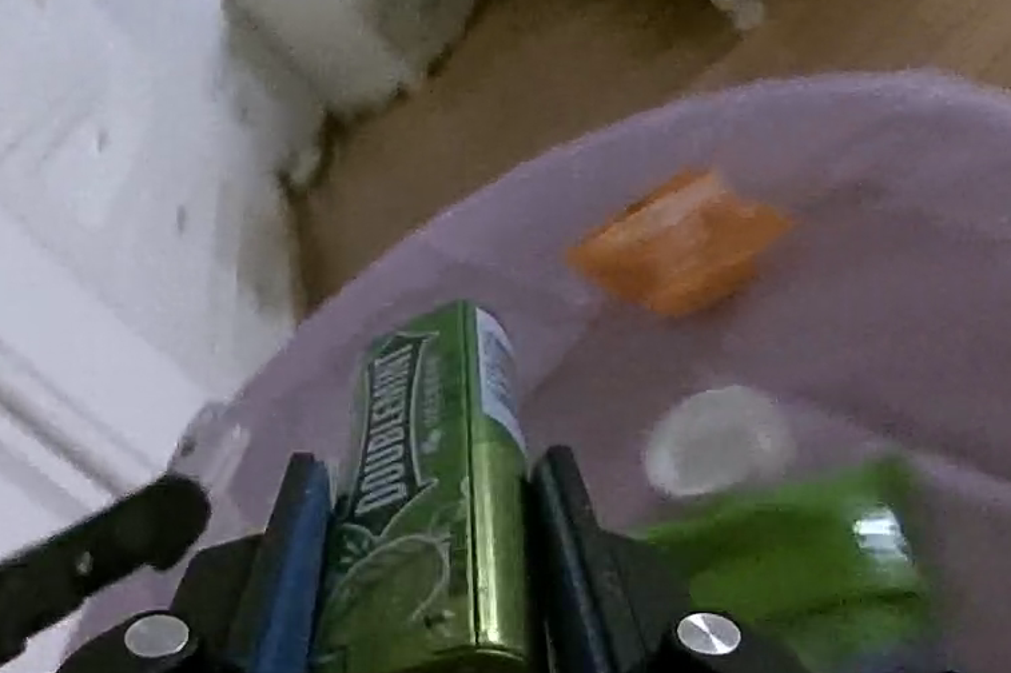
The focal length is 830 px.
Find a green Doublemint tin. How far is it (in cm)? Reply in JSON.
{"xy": [434, 529], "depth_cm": 10.8}
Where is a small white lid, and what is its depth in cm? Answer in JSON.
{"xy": [721, 442], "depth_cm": 23.6}
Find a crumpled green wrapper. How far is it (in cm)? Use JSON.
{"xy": [801, 569], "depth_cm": 18.3}
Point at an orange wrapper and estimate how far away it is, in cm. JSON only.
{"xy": [681, 249], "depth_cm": 28.9}
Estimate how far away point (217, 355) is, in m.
1.308
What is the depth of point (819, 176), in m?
0.275
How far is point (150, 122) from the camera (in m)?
1.861
